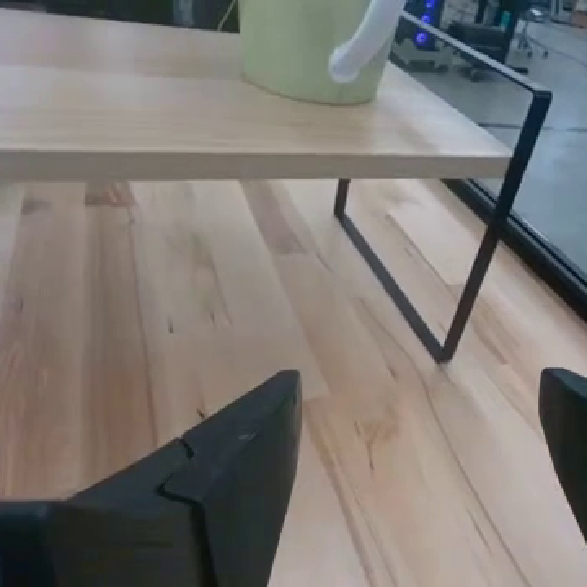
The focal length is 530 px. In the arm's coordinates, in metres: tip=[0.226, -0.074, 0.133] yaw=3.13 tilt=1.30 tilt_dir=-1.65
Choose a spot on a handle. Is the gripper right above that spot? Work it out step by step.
Handle: pixel (353, 56)
Where the gripper would land: below the picture
Offset right in the picture ≈ -0.023 m
Offset up in the picture ≈ 0.189 m
Picture right, in the arm's axes = (cos(yaw), sin(yaw)) = (cos(3.13), sin(3.13)) = (-1.000, 0.012)
Picture up, in the arm's axes = (-sin(yaw), cos(yaw)) = (-0.012, -1.000)
Move = offset right × picture right + offset up × picture up = -0.023 × (-1.000, 0.012) + 0.189 × (-0.012, -1.000) = (0.021, -0.189) m
Target = tip + move = (0.226, -0.074) + (0.021, -0.189) = (0.247, -0.263) m
Distance to move = √(0.021² + (-0.189)²) = 0.190 m
Lined up (within 0.02 m)? 0.190 ≥ 0.02, so no
